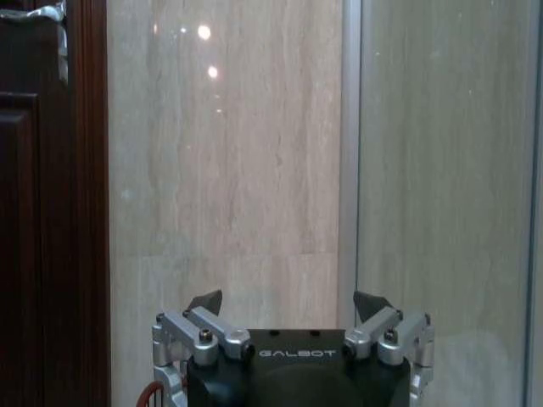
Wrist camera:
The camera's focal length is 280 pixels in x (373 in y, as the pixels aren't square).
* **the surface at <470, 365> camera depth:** 32.1 centimeters
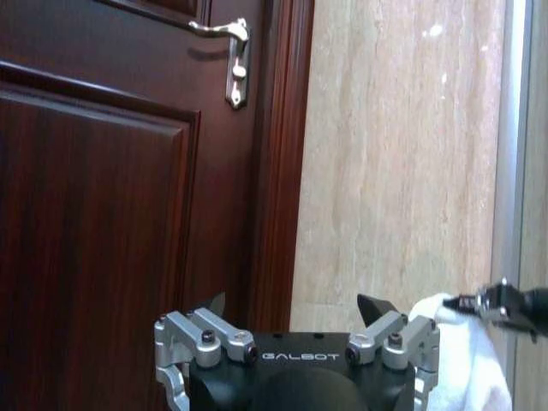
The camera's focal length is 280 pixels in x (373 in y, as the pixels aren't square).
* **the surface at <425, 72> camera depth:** 60.5 centimeters
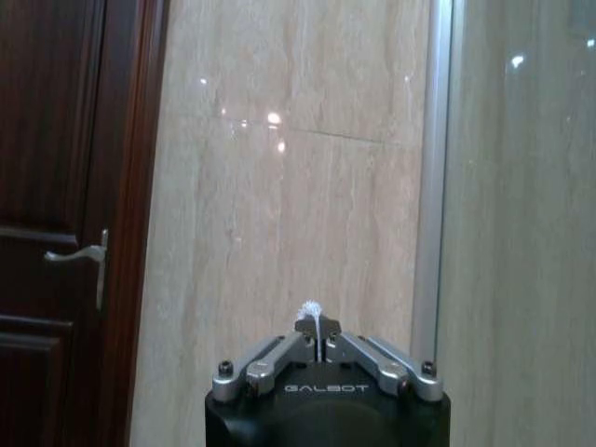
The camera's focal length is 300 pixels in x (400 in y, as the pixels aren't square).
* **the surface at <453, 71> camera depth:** 54.9 centimeters
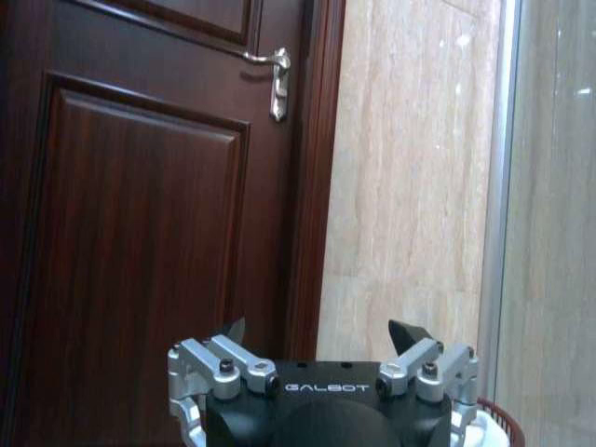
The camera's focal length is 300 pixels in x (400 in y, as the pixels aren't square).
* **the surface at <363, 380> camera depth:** 12.7 centimeters
